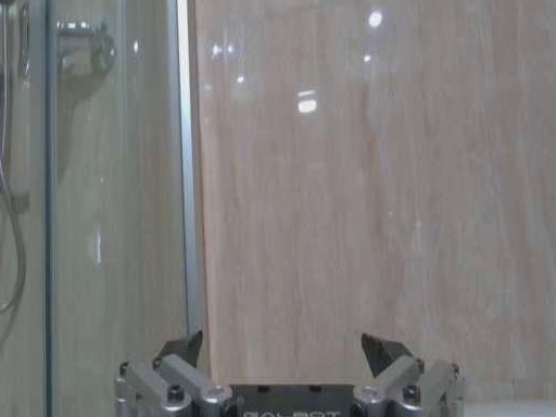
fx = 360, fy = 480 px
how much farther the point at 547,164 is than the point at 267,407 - 0.55 meters
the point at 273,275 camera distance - 0.70 meters
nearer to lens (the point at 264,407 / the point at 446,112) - The point at 264,407
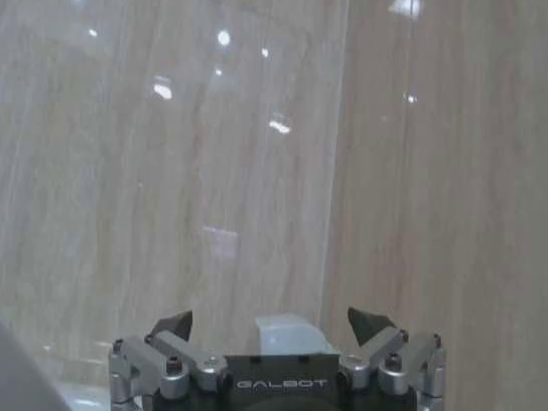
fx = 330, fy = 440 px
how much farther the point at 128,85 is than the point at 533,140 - 0.37 meters
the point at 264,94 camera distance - 0.73 meters
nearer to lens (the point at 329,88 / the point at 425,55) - The point at 425,55
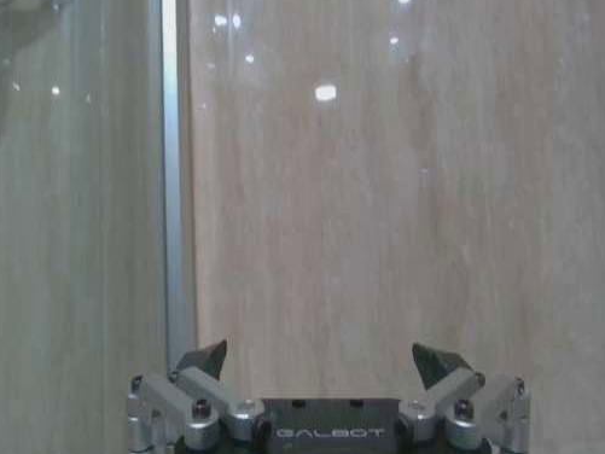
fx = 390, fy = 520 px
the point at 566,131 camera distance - 0.56 meters
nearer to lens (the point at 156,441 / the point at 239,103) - The point at 156,441
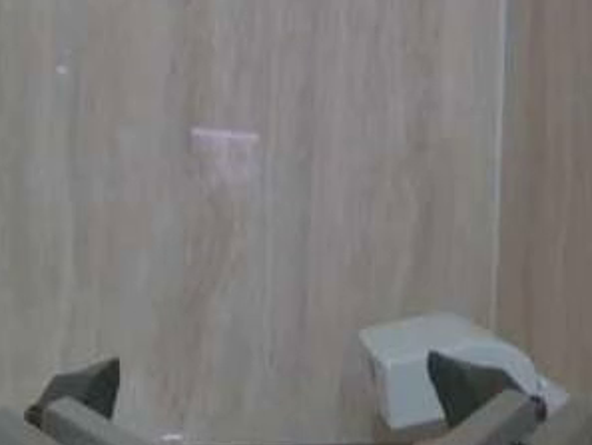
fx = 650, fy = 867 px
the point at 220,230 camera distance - 0.58 meters
